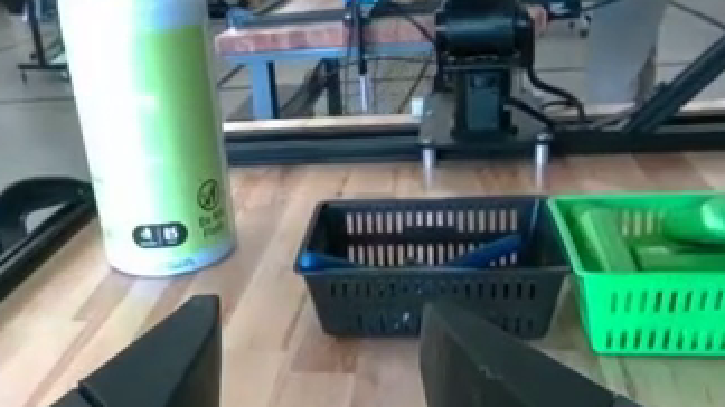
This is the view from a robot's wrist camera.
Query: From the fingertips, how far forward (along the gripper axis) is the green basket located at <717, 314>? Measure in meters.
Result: 0.250 metres
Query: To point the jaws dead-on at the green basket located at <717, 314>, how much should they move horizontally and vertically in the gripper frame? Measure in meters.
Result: right by 0.236 metres, down by 0.125 metres
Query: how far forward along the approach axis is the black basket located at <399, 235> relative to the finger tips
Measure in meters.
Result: 0.398 metres
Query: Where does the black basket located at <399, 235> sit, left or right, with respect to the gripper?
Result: right
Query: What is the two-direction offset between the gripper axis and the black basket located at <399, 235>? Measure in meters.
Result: right by 0.092 metres, down by 0.137 metres
